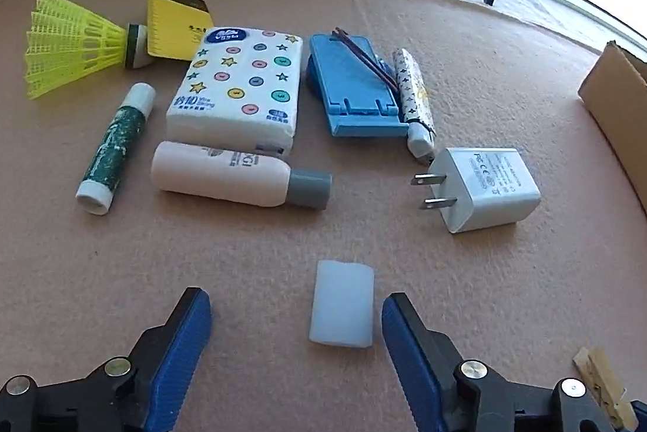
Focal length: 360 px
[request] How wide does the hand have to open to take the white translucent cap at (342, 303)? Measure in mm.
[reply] 22
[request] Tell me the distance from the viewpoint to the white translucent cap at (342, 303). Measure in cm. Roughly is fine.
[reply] 12
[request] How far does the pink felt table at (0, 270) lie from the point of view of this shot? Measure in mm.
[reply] 115
